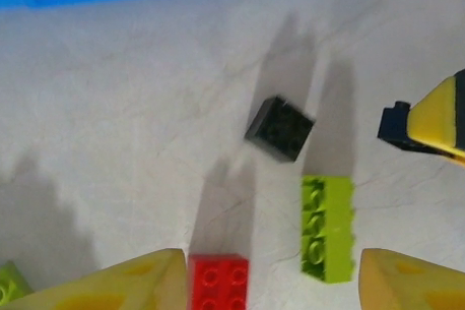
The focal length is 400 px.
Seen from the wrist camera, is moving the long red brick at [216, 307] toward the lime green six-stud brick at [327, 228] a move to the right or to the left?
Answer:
Right.
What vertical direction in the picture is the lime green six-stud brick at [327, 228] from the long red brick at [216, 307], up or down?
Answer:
Up.
